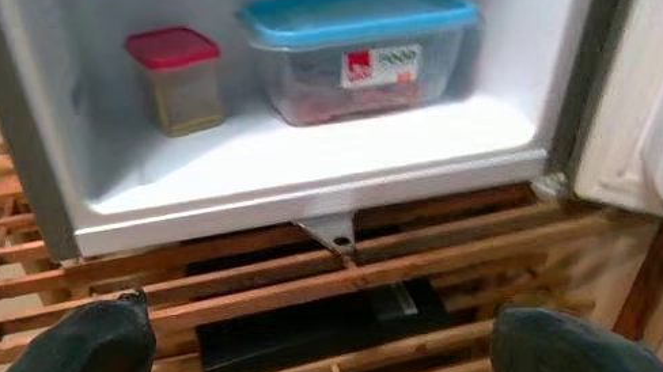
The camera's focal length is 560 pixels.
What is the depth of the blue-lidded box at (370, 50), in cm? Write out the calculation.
Physical size ≈ 17.1 cm
Edges: (260, 66), (462, 37)
Size in pixels = √((462 − 260)² + (66 − 37)²) = 204 px
Depth = focal length × physical size / size in pixels = 560 × 17.1 / 204 = 46.9 cm
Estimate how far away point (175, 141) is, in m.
0.459
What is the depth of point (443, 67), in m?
0.479
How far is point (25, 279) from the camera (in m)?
0.417
